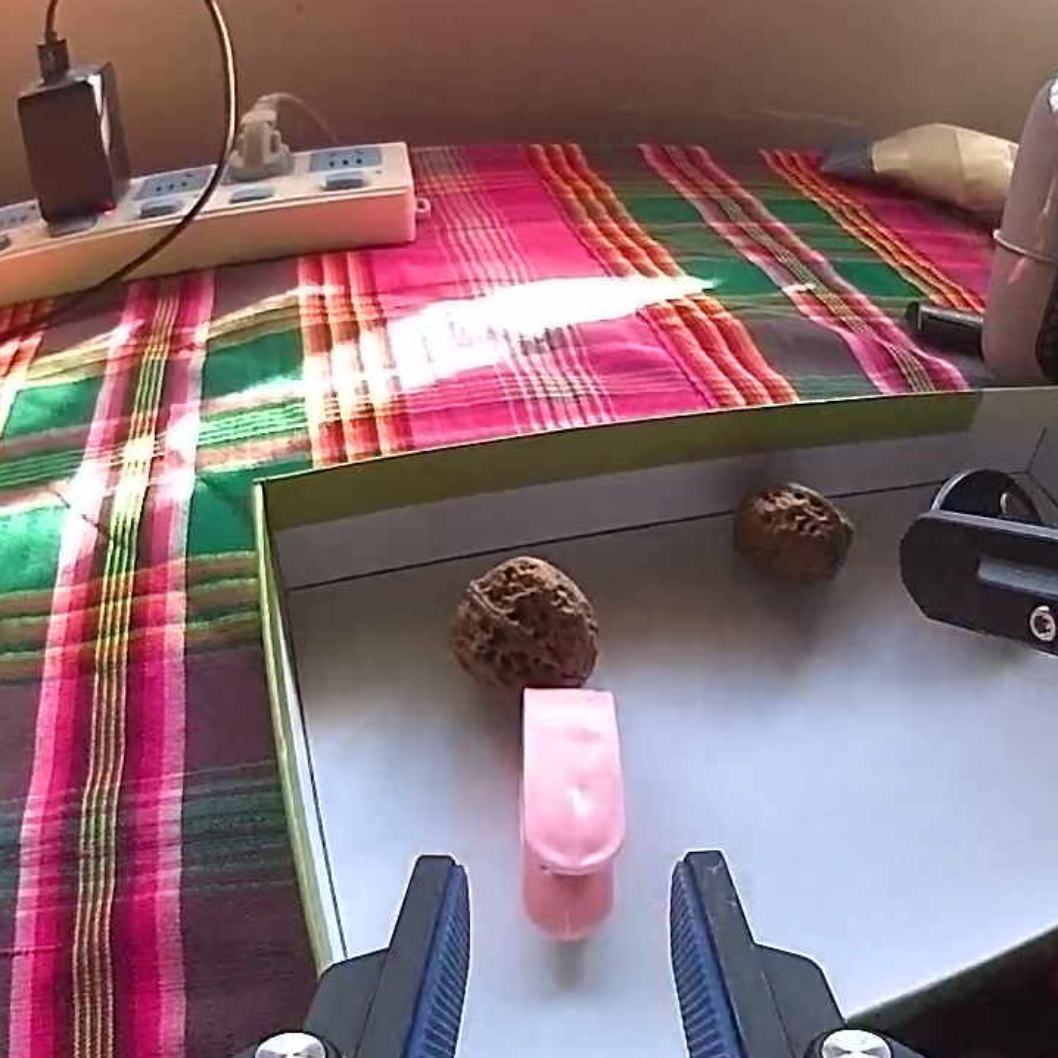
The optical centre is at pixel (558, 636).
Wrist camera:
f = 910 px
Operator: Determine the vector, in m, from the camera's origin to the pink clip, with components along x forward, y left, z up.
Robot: 0.155, -0.001, -0.027
